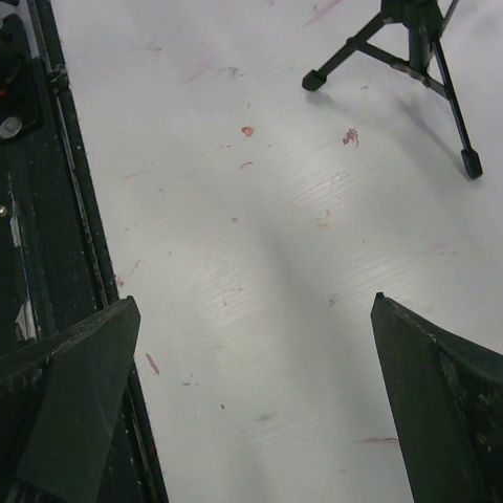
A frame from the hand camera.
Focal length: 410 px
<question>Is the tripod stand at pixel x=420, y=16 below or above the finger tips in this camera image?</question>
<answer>Above.</answer>
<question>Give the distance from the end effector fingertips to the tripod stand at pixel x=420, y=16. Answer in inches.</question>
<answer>About 8.3 in.</answer>
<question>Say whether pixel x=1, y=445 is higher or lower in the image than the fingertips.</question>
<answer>Lower.</answer>
